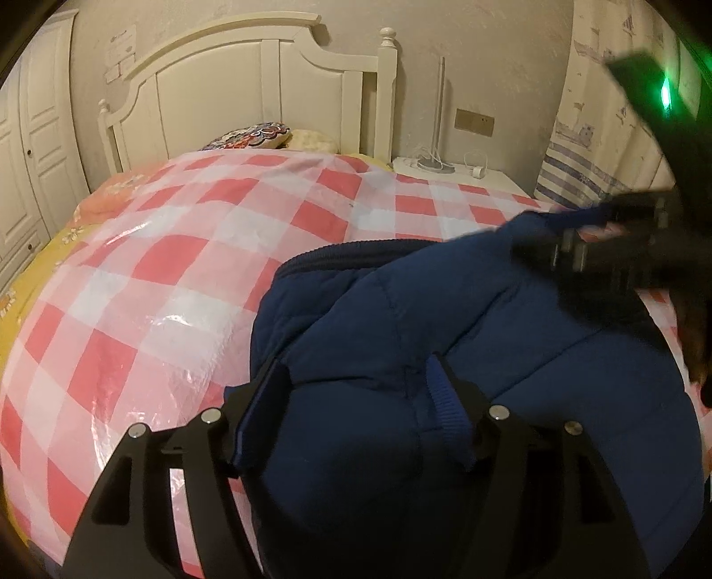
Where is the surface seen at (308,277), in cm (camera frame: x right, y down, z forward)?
(-2.6, -0.9, 15.3)

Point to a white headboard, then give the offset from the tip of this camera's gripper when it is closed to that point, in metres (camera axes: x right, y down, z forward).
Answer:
(249,89), offset (-0.408, -0.830, 0.675)

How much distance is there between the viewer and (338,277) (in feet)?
0.495

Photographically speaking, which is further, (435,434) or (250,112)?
(250,112)

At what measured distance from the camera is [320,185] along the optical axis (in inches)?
12.76

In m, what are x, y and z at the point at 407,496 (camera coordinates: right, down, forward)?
(0.019, 0.073, 0.078)

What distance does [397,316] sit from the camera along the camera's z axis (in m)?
0.127

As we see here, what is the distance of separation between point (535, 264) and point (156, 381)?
0.226 metres

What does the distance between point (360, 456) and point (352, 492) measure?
0.048 ft

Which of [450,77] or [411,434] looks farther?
[450,77]

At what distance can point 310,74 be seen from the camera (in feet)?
2.524

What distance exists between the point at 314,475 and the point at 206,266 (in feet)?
0.548

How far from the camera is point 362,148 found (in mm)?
989

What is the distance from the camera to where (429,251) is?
0.149 metres

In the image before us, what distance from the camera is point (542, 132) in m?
0.831

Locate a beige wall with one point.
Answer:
(490, 54)

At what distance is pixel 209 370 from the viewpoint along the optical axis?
0.452ft

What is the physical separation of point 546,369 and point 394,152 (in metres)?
1.091

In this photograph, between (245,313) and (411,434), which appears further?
(245,313)

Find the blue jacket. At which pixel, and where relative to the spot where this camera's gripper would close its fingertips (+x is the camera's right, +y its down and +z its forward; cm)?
(512, 356), offset (7.2, -0.6, -2.3)
